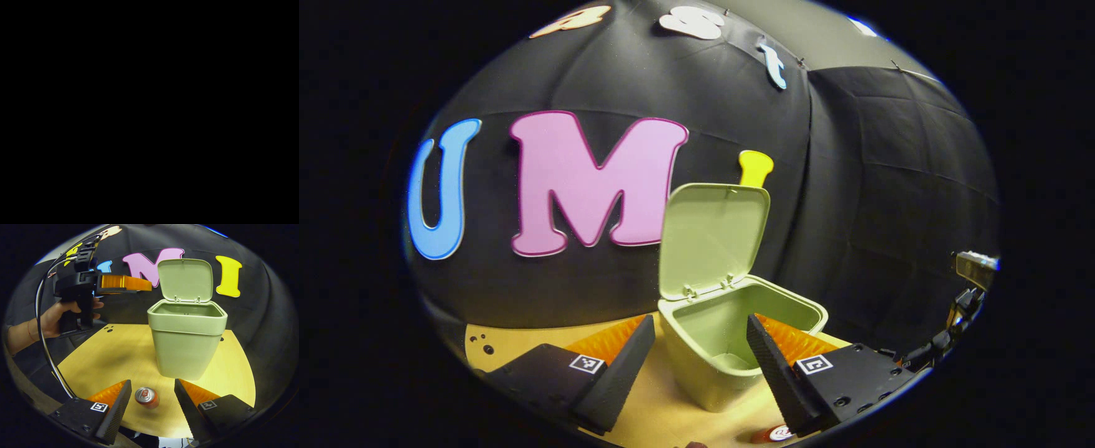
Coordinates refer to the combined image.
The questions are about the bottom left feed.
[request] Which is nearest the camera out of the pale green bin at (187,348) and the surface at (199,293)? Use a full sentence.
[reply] In the depth comparison of the pale green bin at (187,348) and the surface at (199,293), the closer one is the pale green bin at (187,348).
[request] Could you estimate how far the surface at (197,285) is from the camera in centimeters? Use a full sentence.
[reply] The surface at (197,285) has a depth from the camera of 28.4 cm.
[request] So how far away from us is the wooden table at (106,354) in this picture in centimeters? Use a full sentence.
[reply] From the viewpoint of this photo, the wooden table at (106,354) is 56.3 cm away.
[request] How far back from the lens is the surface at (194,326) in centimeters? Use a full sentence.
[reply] From the lens, the surface at (194,326) is about 20.0 cm away.
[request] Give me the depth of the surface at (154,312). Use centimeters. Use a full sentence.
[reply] The camera sees the surface at (154,312) at a depth of 28.6 cm.
